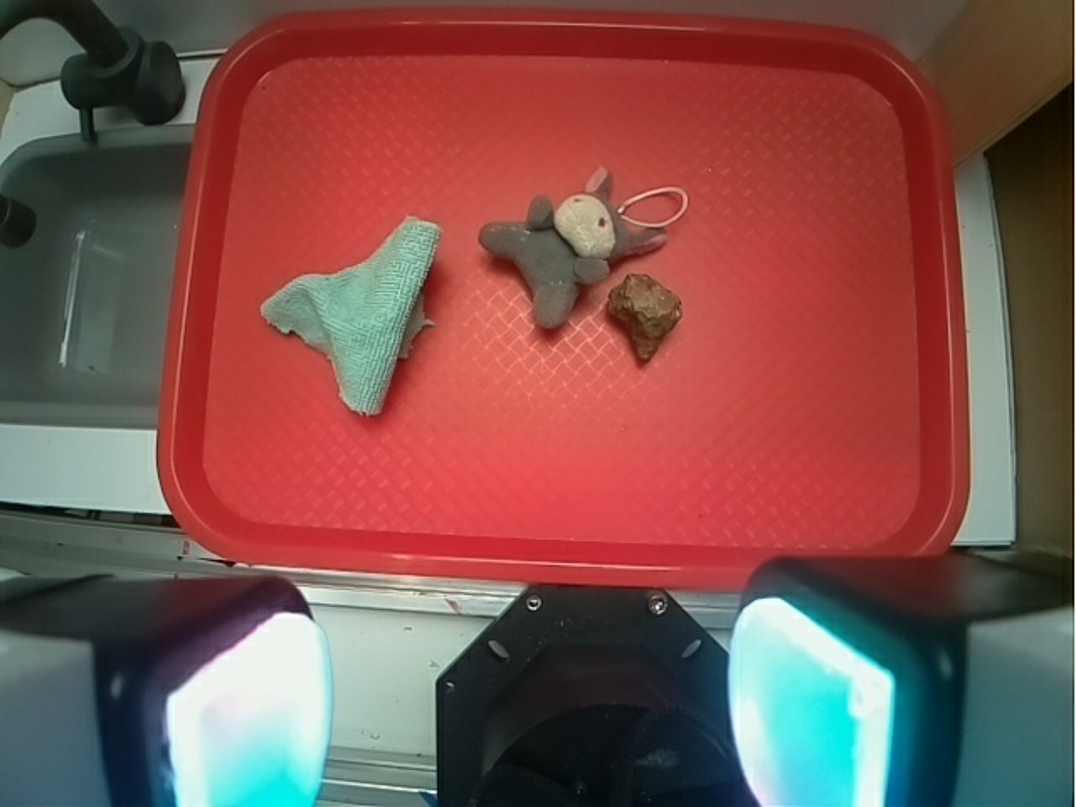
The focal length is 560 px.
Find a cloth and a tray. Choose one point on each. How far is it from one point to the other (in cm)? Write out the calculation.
Cloth: pixel (355, 306), depth ~ 25.9 cm
Tray: pixel (843, 469), depth ~ 27.9 cm
Gap across the image ~ 25.6 cm
Depth gap = 27.9 - 25.9 = 2.0 cm
Straight-line distance = sqrt(gap across the image**2 + depth gap**2) = sqrt(25.6**2 + 2.0**2) = 25.7 cm
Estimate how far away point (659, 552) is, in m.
0.274
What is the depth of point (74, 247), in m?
0.325
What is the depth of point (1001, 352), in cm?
28.5
